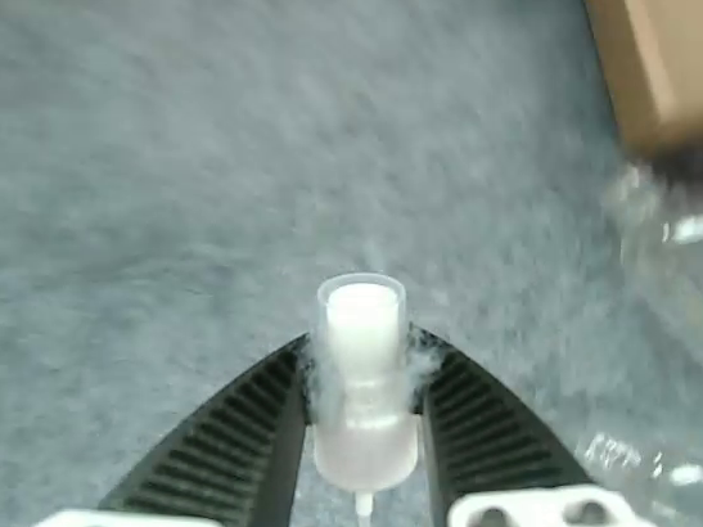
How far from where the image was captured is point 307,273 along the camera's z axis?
0.234 metres

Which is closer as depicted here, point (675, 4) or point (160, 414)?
point (675, 4)

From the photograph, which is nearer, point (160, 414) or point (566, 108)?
point (566, 108)

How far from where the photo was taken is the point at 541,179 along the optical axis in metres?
0.217

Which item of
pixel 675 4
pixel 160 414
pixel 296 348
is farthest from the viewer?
pixel 160 414

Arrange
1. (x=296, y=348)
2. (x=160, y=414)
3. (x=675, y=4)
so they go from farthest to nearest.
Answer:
(x=160, y=414) → (x=675, y=4) → (x=296, y=348)

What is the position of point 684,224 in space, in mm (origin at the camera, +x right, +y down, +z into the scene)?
(120, -14, 208)

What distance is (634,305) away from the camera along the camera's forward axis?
211 millimetres

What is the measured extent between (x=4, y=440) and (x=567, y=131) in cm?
27.0

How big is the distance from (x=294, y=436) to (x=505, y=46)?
6.73 inches

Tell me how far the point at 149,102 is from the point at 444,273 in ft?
0.470

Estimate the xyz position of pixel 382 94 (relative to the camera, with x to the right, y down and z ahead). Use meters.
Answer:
(0.012, -0.067, 0.228)

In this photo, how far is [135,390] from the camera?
248mm

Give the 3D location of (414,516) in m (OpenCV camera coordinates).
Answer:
(0.024, 0.097, 0.224)

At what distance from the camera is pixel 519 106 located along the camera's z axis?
21.8 centimetres

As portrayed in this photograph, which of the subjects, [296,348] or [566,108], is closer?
[296,348]

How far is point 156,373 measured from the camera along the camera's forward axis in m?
0.247

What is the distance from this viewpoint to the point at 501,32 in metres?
0.219

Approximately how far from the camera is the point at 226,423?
10.3 centimetres

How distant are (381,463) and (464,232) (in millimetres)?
120

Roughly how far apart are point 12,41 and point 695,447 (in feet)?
1.063

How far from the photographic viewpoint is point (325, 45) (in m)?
0.232

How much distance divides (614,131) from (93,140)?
0.696 ft
